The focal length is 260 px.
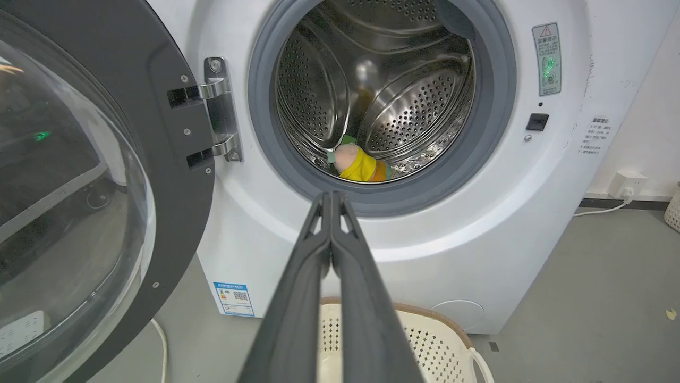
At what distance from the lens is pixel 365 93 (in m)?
0.668

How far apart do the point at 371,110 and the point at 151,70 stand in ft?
1.712

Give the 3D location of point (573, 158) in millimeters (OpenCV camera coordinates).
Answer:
(315, -58, 338)

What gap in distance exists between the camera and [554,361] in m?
0.535

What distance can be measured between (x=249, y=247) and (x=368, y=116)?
0.452 m

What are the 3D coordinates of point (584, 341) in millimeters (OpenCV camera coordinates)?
(570, 322, 570)

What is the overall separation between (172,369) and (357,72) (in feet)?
2.529

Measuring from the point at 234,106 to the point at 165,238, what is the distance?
0.192 meters

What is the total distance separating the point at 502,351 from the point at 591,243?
564 millimetres

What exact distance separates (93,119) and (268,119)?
0.189m

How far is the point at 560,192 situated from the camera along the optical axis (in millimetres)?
364

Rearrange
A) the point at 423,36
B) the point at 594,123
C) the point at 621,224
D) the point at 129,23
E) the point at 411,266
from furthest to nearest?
the point at 621,224 > the point at 423,36 > the point at 411,266 > the point at 594,123 > the point at 129,23

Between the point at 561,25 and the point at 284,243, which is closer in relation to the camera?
the point at 561,25

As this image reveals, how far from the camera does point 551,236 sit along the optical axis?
0.405 m

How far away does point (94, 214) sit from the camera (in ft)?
0.853

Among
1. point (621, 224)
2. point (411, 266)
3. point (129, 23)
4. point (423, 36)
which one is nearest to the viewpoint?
point (129, 23)

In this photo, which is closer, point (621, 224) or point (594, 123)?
point (594, 123)

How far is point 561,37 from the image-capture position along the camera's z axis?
0.932 ft

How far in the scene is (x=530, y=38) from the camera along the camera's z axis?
28.9 centimetres

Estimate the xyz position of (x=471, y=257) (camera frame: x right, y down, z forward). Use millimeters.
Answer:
(225, 93, 439)

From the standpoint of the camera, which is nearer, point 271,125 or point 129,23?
point 129,23

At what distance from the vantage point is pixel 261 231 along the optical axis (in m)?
0.449

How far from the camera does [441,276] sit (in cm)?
46.8
